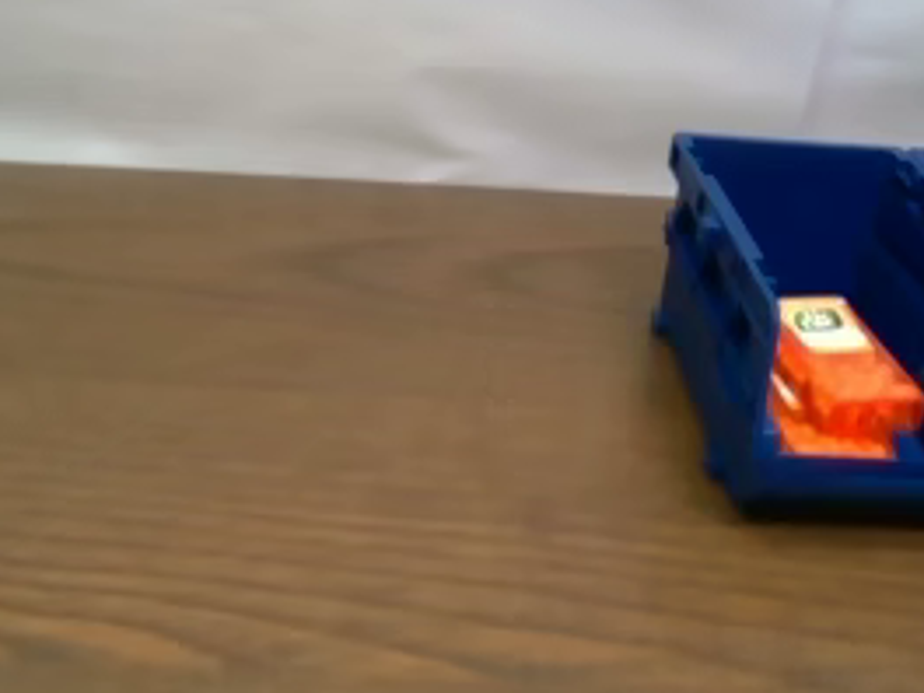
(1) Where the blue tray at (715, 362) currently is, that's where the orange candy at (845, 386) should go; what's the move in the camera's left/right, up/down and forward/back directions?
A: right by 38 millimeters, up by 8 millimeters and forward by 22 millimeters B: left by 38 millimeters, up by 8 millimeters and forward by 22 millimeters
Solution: B
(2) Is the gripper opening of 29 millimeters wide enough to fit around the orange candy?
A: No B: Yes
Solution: A
